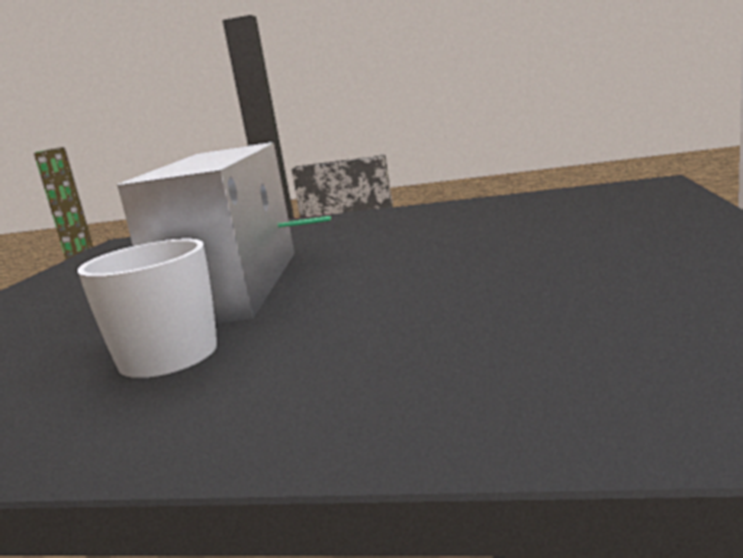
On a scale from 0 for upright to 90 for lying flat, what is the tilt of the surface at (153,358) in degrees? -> ~8°
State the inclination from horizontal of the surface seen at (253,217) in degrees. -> ~90°
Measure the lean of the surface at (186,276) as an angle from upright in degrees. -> ~3°
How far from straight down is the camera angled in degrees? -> ~73°
